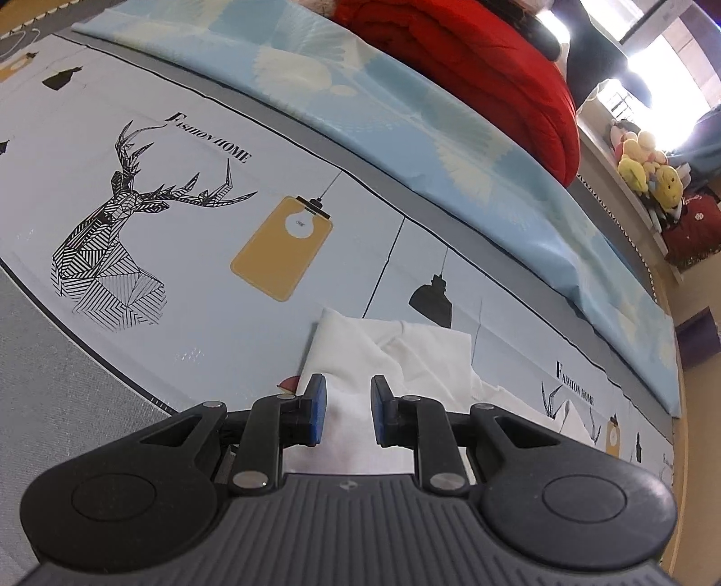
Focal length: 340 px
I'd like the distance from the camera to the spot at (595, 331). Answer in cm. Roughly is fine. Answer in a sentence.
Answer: The range from the camera to the spot at (595, 331) is 52 cm.
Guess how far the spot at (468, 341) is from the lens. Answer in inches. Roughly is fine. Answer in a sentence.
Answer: The spot at (468, 341) has a depth from the camera of 13 in.
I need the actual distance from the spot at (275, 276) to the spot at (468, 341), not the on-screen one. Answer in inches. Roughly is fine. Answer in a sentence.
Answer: The segment joining the spot at (275, 276) and the spot at (468, 341) has a length of 8 in.
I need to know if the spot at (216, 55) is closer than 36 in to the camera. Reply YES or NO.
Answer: YES.
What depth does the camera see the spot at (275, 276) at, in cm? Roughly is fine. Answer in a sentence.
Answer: The camera is separated from the spot at (275, 276) by 29 cm.
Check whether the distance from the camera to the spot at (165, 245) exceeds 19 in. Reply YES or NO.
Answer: NO.
